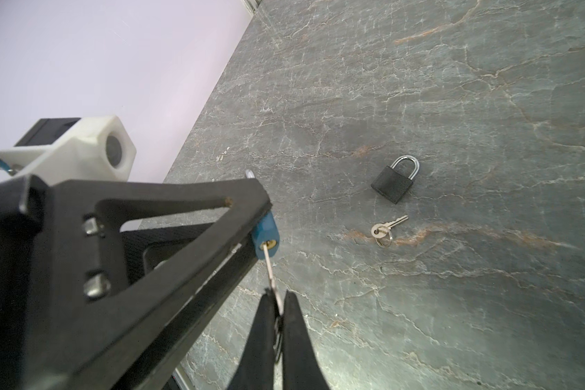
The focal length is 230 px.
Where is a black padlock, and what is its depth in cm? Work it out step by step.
Location: (392, 184)
Edge pixels: (382, 195), (413, 156)
Apparent size = √((413 − 382)² + (195 − 156)²) = 50 px
Real size ≈ 5.7 cm
Depth = focal length × real size / apparent size = 230 × 5.7 / 50 = 26.2 cm
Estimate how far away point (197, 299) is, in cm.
9.7
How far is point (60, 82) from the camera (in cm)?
42.0
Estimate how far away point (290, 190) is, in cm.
33.8
